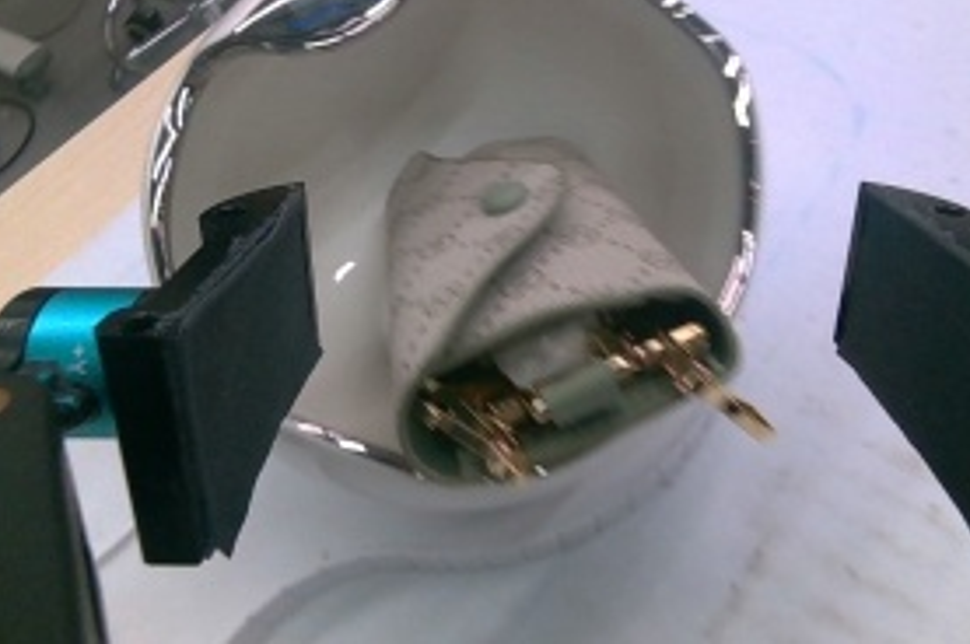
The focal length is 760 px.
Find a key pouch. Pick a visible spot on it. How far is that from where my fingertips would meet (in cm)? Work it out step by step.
Where the fingertips would meet: at (576, 274), depth: about 11.4 cm
Key pouch: at (544, 302), depth: about 13.4 cm
Ahead = object depth - fingertip depth = 13.4 - 11.4 = 2.0 cm
Right of the fingertips: about -0.4 cm
Down from the fingertips: about 0.6 cm
Straight-line distance = sqrt(ahead^2 + right^2 + down^2) = sqrt(2.0^2 + (-0.4)^2 + 0.6^2) = 2.1 cm
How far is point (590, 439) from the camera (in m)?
0.134
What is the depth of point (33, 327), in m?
0.078
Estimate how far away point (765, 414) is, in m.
0.211
